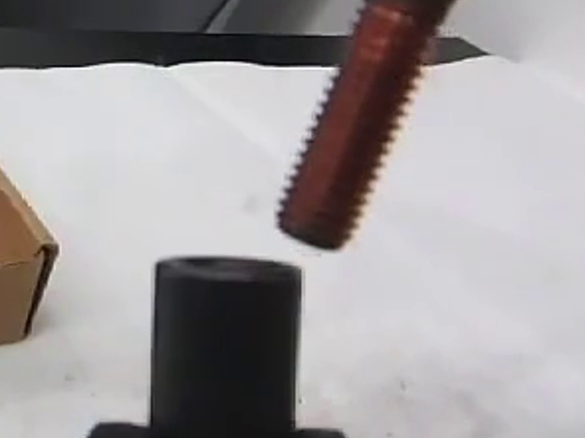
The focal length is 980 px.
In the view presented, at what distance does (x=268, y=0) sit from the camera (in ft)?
3.543

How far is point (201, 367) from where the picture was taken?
0.111m

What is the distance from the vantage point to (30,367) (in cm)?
33.2

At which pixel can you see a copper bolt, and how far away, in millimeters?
[377,70], 100 millimeters

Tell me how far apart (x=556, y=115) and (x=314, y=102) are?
0.236m

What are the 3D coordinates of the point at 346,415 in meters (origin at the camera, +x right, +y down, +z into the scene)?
(0.020, 0.074, 0.369)

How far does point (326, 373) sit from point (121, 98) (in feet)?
0.795

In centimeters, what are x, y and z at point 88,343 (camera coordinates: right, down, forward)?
(-7.5, 4.6, 35.4)

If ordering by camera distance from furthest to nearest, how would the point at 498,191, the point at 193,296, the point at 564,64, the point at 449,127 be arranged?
the point at 564,64 → the point at 449,127 → the point at 498,191 → the point at 193,296

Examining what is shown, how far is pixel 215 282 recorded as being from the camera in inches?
4.38

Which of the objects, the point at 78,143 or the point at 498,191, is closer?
the point at 78,143

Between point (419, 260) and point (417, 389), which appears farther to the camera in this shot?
point (419, 260)

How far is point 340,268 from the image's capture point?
46.6cm

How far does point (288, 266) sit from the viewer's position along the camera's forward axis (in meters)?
0.121

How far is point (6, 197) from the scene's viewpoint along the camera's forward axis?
0.346 metres

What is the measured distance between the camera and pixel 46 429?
30.9 centimetres

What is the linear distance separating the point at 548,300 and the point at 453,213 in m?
0.083

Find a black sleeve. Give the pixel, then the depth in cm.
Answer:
(229,385), 11.1 cm
